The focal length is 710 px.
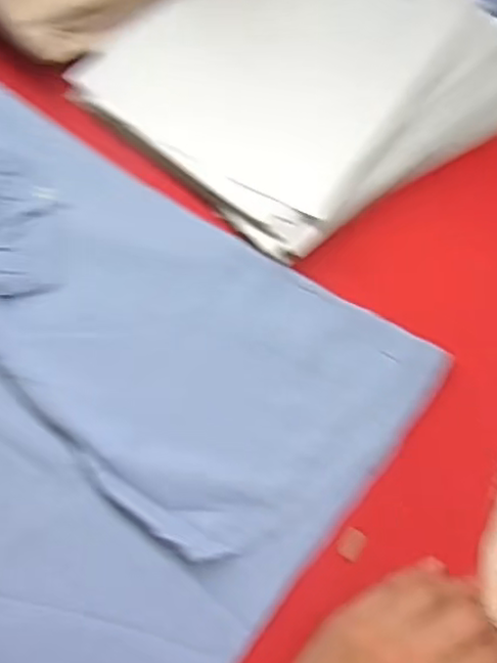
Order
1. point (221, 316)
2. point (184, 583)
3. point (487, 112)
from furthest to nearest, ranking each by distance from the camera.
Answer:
point (487, 112) > point (221, 316) > point (184, 583)

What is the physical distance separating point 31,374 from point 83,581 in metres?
0.14

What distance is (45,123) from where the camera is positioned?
539mm

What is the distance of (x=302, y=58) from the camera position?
1.824 feet

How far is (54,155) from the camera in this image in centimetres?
52.6

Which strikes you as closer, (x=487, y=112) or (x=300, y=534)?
(x=300, y=534)

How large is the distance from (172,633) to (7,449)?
15.0 cm

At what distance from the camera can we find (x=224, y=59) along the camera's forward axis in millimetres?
561

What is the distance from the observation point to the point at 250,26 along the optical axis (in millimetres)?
566

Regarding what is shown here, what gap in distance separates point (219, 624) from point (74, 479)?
0.12 metres

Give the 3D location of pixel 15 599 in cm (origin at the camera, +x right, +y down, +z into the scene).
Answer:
(-13.8, 15.6, 41.9)

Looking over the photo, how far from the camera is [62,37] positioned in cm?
52.7

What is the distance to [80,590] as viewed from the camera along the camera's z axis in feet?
1.39

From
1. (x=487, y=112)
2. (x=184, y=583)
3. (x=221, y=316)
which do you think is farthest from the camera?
(x=487, y=112)

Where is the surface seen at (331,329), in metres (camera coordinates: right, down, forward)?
(0.054, -0.002, 0.473)

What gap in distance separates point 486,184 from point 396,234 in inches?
2.98

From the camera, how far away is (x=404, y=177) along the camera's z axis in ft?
1.67

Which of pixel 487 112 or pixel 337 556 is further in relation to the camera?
pixel 487 112

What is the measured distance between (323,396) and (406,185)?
17.4cm

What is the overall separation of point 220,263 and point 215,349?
0.06 metres

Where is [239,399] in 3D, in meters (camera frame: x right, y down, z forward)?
(-0.007, 0.043, 0.463)

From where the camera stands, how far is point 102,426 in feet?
1.48
